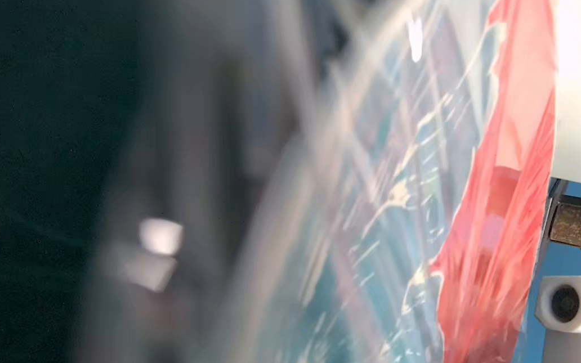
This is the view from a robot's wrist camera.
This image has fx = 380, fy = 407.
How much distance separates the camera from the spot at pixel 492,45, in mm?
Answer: 90 mm.
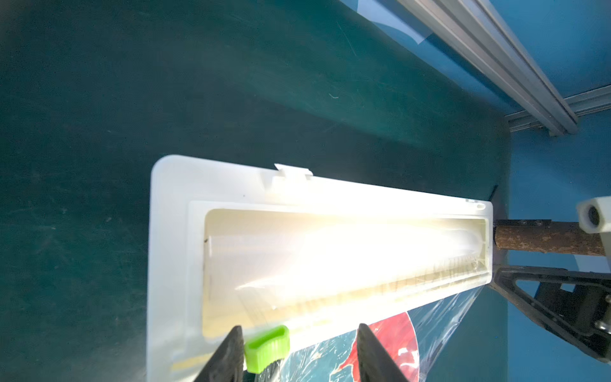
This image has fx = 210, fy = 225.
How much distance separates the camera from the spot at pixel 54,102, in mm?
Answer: 120 mm.
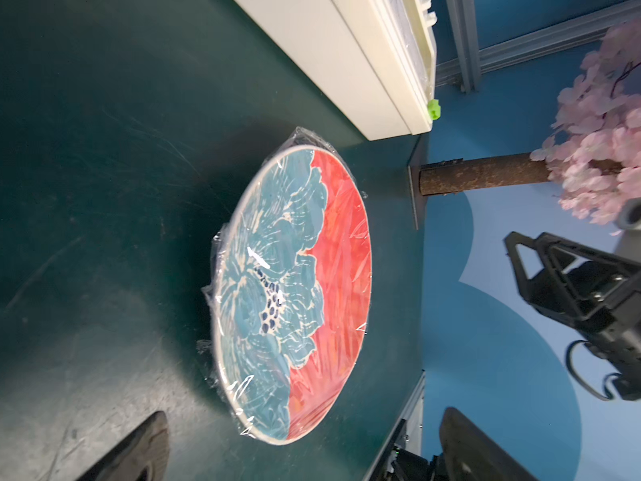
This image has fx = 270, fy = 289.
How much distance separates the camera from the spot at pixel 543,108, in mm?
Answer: 587 mm.
